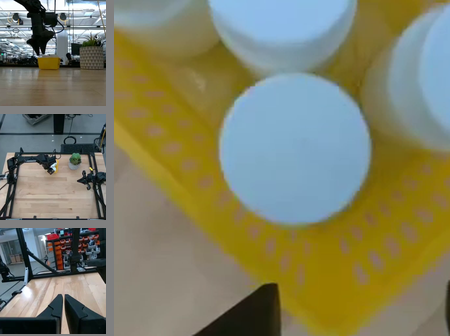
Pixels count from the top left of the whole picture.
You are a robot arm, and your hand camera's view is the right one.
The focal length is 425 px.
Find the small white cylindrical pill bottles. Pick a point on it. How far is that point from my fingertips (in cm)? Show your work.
Where the fingertips would meet: at (360, 295), depth ≈ 11.0 cm
Small white cylindrical pill bottles: at (295, 149), depth ≈ 10.5 cm
Forward = object depth - fingertip depth = 10.5 - 11.0 = -0.5 cm
Right of the fingertips ≈ -1.7 cm
Down from the fingertips ≈ -3.7 cm
Distance = sqrt(forward^2 + right^2 + down^2) = sqrt((-0.5)^2 + (-1.7)^2 + (-3.7)^2) = 4.1 cm
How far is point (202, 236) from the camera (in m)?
0.180
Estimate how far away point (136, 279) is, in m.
0.182
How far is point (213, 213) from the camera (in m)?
0.118
